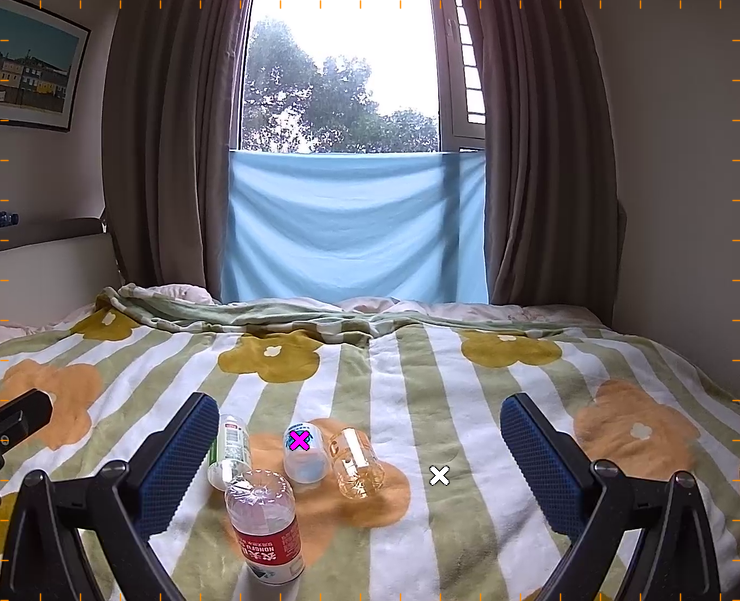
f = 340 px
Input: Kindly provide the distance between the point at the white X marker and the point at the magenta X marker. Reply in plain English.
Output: They're about 20.0 centimeters apart.
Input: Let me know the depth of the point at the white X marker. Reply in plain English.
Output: About 41.6 centimeters.
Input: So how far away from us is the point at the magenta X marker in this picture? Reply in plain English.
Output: The camera is 41.5 centimeters from the point at the magenta X marker.
